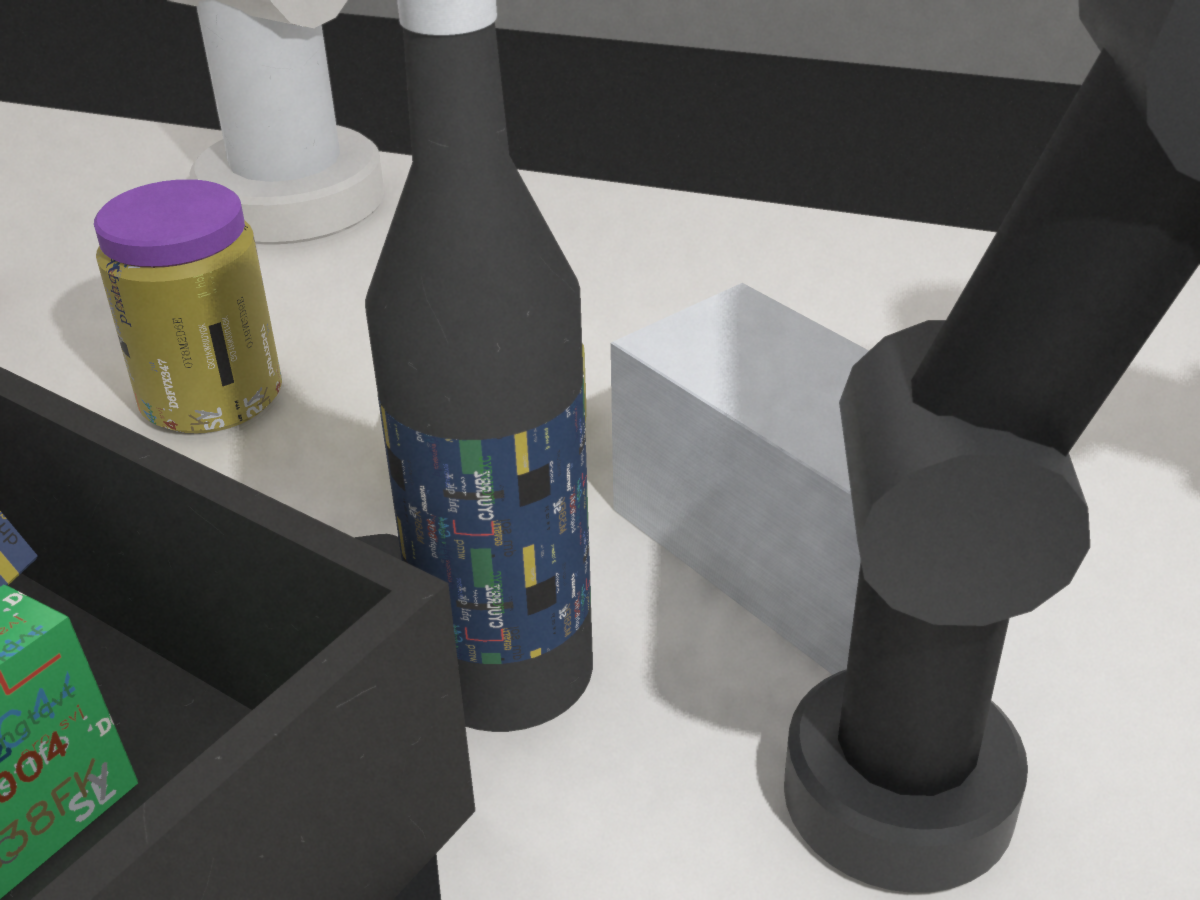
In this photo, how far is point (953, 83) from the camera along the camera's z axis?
3.118 m

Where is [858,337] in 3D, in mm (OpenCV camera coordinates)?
(153, -67, 789)

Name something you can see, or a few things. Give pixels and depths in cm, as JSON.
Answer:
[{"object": "box", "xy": [744, 459], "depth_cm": 55.9}]

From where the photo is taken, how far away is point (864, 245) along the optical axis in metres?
0.880

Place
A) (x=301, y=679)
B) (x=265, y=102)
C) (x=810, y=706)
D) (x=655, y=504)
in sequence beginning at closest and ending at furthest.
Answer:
1. (x=301, y=679)
2. (x=810, y=706)
3. (x=655, y=504)
4. (x=265, y=102)

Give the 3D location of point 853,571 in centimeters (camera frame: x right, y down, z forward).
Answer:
(10.1, 4.9, 53.1)

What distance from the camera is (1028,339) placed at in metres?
0.365

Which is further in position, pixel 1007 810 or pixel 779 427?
pixel 779 427

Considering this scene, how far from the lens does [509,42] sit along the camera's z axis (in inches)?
133.79

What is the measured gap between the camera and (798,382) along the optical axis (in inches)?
22.64

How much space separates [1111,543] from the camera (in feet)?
2.090

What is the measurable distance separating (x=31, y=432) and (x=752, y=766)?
1.060 feet

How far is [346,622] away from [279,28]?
504 mm

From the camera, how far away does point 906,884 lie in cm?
47.8

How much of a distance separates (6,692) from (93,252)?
1.644 ft

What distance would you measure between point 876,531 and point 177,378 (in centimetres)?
43.4

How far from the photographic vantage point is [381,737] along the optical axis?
0.444m

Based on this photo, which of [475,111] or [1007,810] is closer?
[475,111]
